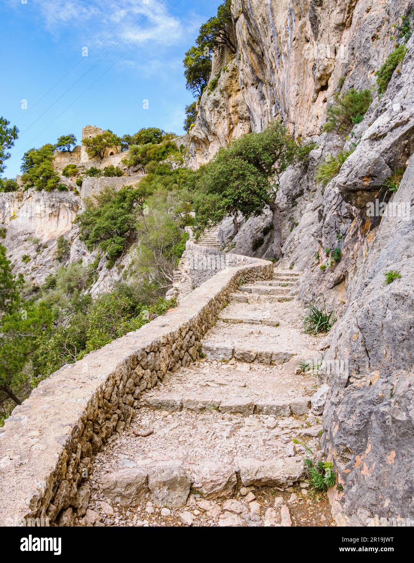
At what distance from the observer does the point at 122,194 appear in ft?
106

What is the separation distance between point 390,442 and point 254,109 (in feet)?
85.7

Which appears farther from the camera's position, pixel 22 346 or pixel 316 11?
pixel 316 11

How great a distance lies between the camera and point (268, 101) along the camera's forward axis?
22.0 m

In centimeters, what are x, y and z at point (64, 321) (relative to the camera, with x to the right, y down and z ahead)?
(-919, 259, 2045)

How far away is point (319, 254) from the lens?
815 centimetres

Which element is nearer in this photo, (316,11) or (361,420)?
(361,420)

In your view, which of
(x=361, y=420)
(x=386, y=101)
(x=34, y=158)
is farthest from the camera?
(x=34, y=158)

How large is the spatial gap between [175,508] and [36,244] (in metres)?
44.9

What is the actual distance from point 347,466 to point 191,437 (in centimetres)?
156

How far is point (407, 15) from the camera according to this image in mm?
8758

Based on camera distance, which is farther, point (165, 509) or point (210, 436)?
point (210, 436)

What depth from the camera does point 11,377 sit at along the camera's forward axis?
11.2m

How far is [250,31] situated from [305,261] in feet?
57.0

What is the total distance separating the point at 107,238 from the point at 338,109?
23026 millimetres

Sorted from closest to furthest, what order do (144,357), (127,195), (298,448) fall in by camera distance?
(298,448) < (144,357) < (127,195)

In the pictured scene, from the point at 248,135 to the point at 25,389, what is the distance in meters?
15.5

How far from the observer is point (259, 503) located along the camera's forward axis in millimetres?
2664

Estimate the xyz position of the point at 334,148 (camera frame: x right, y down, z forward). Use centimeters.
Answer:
(564, -589, 1408)

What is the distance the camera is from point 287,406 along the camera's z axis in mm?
3814

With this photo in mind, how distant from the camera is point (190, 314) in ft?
19.0

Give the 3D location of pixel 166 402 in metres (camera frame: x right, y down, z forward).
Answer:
(-0.50, 1.50, 3.92)

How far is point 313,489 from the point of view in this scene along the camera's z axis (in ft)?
8.80
